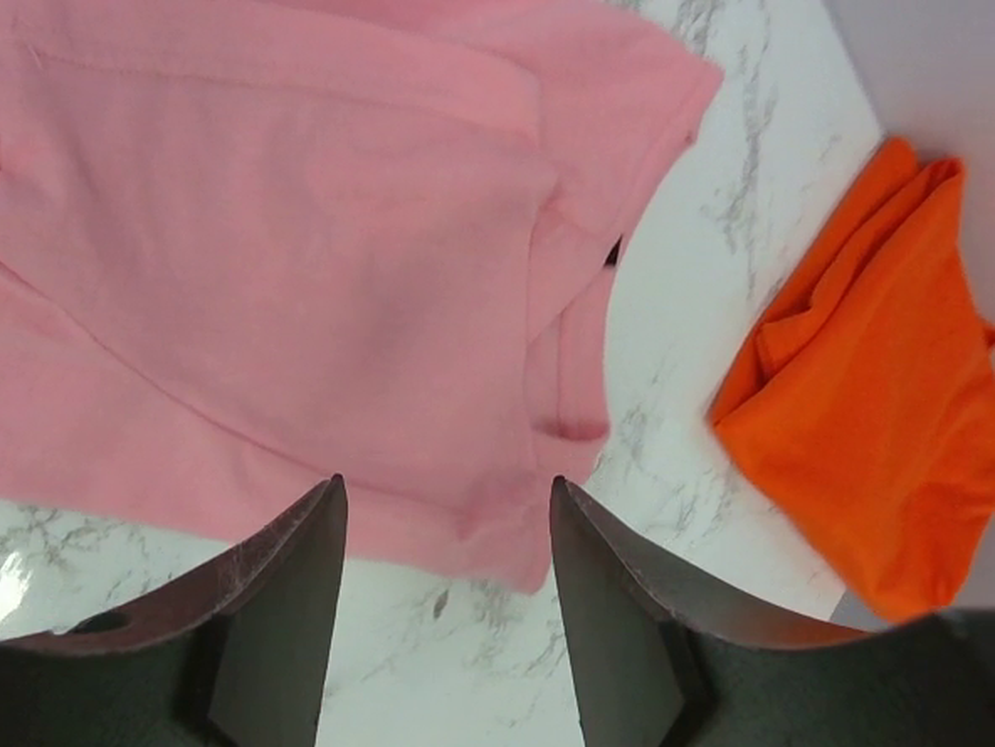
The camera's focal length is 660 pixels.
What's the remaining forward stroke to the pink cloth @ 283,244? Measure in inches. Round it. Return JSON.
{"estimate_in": 4}

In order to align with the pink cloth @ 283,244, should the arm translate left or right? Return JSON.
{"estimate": "left"}

